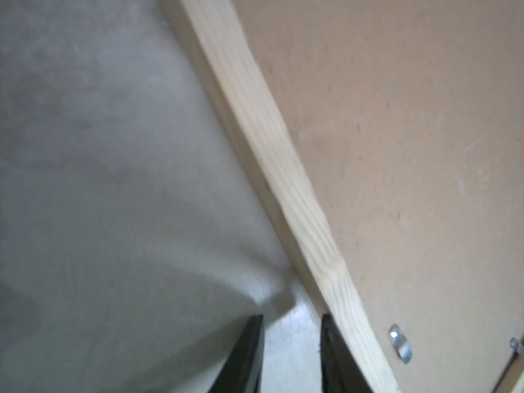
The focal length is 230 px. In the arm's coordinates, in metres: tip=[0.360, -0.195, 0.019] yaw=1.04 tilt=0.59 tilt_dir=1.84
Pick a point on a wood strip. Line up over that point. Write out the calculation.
Wood strip: at (320, 265)
Where the gripper would land: (281, 318)
Error right in the image ≈ 0.012 m
Error up in the image ≈ 0.025 m
Image right, in the arm's axes = (cos(yaw), sin(yaw)) = (cos(1.04), sin(1.04)) = (0.506, 0.862)
Image up, in the arm's axes = (-sin(yaw), cos(yaw)) = (-0.862, 0.506)
Move = error right · image right + error up · image up = 0.012 · (0.506, 0.862) + 0.025 · (-0.862, 0.506) = (-0.015, 0.023) m
New position = tip + move = (0.360, -0.195) + (-0.015, 0.023) = (0.345, -0.172) m
Length of the move = √((-0.015)² + 0.023²) = 0.027 m
Already lined up (within 0.02 m)? 0.027 ≥ 0.02, so no
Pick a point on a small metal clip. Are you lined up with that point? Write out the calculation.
Small metal clip: at (397, 338)
Where the gripper would land: (281, 318)
Error right in the image ≈ 0.067 m
Error up in the image ≈ -0.023 m
Image right, in the arm's axes = (cos(yaw), sin(yaw)) = (cos(1.04), sin(1.04)) = (0.506, 0.862)
Image up, in the arm's axes = (-sin(yaw), cos(yaw)) = (-0.862, 0.506)
Move = error right · image right + error up · image up = 0.067 · (0.506, 0.862) + (-0.023) · (-0.862, 0.506) = (0.054, 0.046) m
New position = tip + move = (0.360, -0.195) + (0.054, 0.046) = (0.414, -0.149) m
Length of the move = √(0.054² + 0.046²) = 0.071 m
Lined up (within 0.02 m)? 0.071 ≥ 0.02, so no
